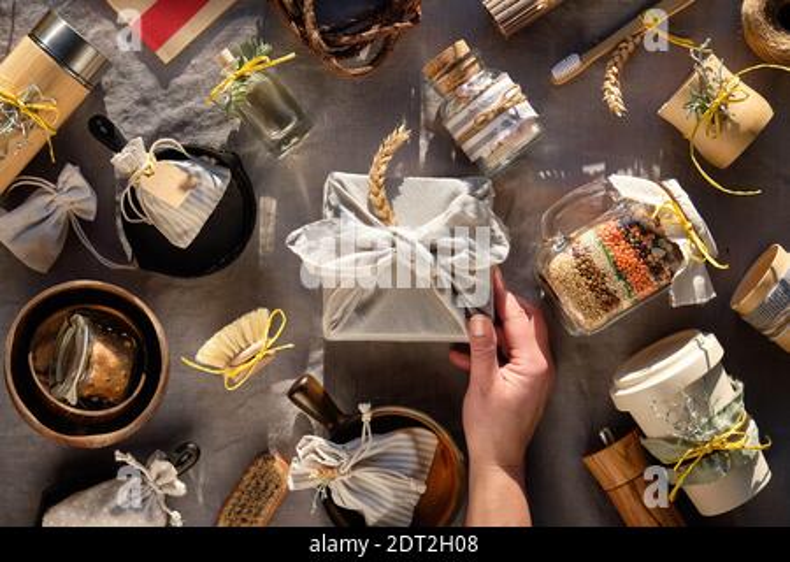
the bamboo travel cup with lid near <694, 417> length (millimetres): 146
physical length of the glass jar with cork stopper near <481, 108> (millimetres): 105
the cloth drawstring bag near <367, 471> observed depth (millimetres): 1196
